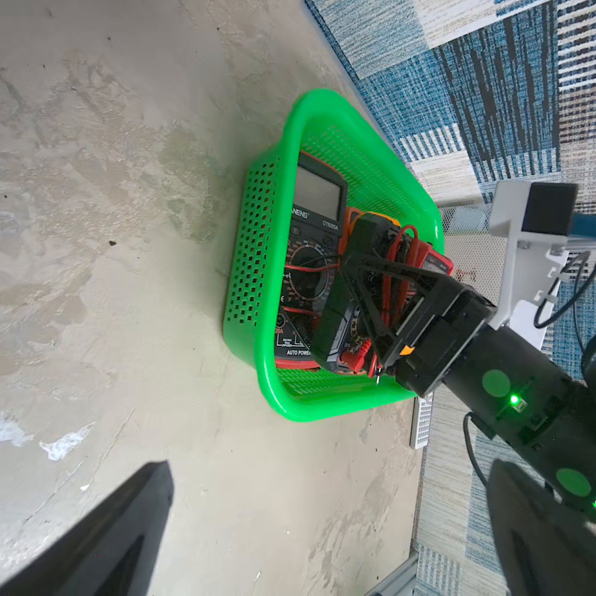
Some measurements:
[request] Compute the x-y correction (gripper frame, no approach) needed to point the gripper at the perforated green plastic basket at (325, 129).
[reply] left 0.005 m, up 0.072 m
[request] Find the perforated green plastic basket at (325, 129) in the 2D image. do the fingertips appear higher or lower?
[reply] lower
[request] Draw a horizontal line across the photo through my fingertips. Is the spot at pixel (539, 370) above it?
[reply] yes
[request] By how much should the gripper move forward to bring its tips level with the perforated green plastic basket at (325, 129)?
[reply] 0.276 m
